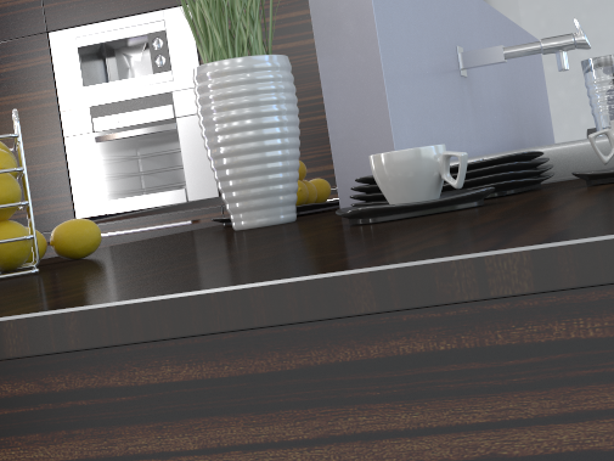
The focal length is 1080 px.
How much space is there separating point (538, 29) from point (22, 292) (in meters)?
4.34

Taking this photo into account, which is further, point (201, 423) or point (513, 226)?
point (513, 226)

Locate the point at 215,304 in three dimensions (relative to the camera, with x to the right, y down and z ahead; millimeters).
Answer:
(-43, 35, 524)

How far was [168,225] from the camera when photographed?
540 cm

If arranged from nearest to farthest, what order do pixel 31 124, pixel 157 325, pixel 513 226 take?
pixel 157 325 < pixel 513 226 < pixel 31 124

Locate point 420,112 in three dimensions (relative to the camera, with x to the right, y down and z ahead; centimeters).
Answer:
(19, -20, 180)

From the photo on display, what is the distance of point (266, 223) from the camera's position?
5.20ft

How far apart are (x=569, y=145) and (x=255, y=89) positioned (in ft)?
1.50

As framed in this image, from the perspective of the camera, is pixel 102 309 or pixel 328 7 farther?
pixel 328 7

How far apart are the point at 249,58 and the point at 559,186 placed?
0.51m

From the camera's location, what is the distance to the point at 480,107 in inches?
93.0

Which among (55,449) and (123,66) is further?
(123,66)

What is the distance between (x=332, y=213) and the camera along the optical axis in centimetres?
177

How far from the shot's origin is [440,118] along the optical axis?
195 cm

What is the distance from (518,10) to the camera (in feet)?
15.9

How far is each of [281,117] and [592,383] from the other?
1.13 meters

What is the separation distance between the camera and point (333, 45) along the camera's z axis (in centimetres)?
163

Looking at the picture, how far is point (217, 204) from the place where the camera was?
5383 millimetres

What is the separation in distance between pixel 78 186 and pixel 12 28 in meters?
0.88

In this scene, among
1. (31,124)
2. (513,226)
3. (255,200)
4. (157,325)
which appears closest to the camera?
(157,325)

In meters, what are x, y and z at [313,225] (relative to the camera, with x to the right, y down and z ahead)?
(0.01, -0.01, 1.28)

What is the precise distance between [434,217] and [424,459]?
1.57 feet

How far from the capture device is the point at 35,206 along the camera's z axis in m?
5.69
